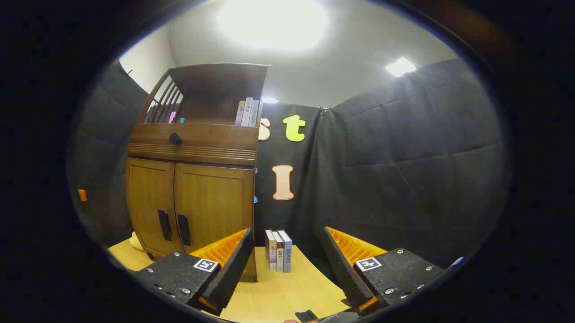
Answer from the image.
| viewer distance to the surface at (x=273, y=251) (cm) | 50.1 |
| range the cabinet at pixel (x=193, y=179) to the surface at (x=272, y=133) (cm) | 87.1 |
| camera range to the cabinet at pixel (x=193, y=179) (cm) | 37.4 |
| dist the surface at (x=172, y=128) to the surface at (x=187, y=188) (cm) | 24.4 |
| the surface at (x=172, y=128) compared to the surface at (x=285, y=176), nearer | surface at (x=172, y=128) |
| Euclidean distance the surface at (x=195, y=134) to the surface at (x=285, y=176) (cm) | 82.2 |
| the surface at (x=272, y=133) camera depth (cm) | 115.7 |
